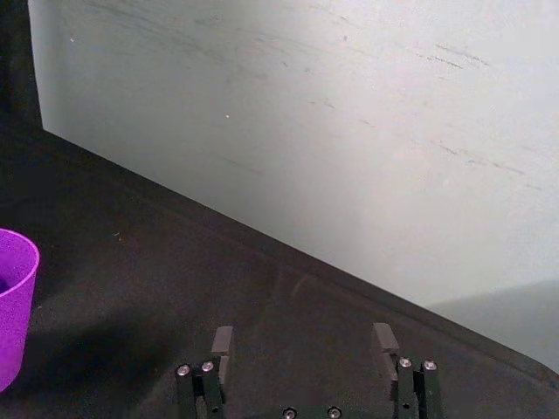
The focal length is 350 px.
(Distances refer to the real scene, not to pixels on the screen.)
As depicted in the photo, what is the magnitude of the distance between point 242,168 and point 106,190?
37.4 cm

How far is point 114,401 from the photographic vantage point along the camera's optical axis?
0.727ft

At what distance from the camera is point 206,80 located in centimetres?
70.5

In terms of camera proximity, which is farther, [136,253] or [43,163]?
[43,163]

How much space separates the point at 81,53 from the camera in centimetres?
77.9

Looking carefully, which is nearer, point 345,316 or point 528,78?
point 345,316

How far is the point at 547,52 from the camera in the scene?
1.691 feet

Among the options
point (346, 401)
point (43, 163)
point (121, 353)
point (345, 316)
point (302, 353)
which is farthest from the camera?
point (43, 163)

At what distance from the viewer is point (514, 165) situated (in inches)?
22.99

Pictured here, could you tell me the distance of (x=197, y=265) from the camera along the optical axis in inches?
13.65

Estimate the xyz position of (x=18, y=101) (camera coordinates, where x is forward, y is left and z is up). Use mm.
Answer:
(749, 572, 239)

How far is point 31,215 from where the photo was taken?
336 mm

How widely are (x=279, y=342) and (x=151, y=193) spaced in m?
0.248

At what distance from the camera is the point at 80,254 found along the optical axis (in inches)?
12.35

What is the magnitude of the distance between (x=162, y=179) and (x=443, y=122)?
62.2cm

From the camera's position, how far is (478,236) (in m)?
0.647

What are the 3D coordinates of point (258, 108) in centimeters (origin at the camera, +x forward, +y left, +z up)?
(69.1, 4.0, 20.4)

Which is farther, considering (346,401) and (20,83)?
(20,83)

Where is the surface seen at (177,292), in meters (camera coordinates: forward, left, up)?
(0.310, 0.091, -0.075)

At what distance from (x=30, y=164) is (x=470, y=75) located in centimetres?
65.1

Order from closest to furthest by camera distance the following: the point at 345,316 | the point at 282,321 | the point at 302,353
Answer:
the point at 302,353
the point at 282,321
the point at 345,316

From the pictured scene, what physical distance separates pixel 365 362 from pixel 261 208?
1.641ft

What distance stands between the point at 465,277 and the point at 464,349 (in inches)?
14.88
